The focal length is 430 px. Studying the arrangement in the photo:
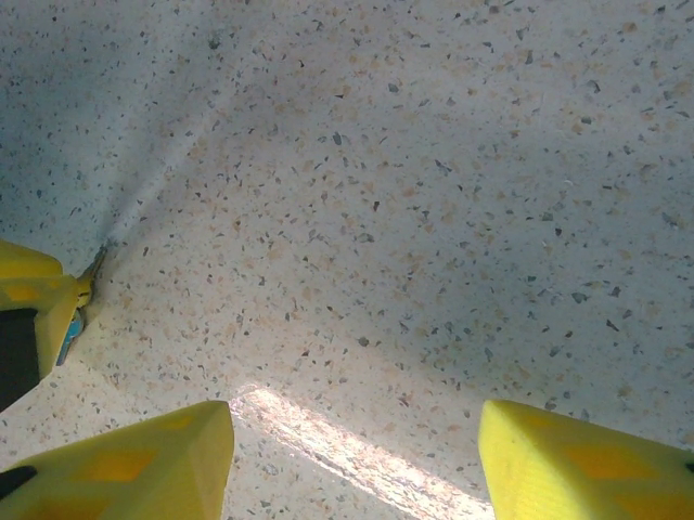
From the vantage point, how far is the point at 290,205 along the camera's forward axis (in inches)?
6.38

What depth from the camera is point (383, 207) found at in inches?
5.92

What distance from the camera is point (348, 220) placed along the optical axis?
0.154 metres

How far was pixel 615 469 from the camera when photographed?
0.216 feet

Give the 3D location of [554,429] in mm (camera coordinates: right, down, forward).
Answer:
(36, 29, 74)

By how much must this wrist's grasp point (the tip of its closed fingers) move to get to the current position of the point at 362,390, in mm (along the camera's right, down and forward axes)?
(4, 10, 58)

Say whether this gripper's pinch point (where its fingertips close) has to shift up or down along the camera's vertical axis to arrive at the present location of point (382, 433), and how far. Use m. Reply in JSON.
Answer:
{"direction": "down", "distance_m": 0.025}

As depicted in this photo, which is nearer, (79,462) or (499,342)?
(79,462)

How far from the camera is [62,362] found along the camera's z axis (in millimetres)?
196

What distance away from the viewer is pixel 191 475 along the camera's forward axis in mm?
72

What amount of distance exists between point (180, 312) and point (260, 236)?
49 millimetres

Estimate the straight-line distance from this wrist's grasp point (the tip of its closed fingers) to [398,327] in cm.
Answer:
5.8

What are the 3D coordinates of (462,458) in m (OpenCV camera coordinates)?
(0.038, 0.064, 0.139)

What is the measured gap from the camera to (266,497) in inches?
6.35

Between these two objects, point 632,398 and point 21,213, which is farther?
point 21,213

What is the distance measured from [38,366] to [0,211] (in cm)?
10.5

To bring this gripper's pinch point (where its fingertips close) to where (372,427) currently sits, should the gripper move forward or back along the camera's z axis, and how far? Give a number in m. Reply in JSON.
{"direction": "forward", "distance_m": 0.056}

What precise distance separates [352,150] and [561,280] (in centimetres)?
8.3

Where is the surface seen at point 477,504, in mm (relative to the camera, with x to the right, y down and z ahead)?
(42, 78, 137)

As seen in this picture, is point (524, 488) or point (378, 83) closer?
point (524, 488)

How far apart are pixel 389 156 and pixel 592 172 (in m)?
0.065

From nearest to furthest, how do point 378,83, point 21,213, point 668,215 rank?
1. point 668,215
2. point 378,83
3. point 21,213

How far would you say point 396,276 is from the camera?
0.486 feet

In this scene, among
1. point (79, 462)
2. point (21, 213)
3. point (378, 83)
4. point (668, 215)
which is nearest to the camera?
point (79, 462)

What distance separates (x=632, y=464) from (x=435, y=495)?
0.091 m

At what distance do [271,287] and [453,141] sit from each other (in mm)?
85

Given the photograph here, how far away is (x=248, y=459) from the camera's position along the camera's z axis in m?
0.164
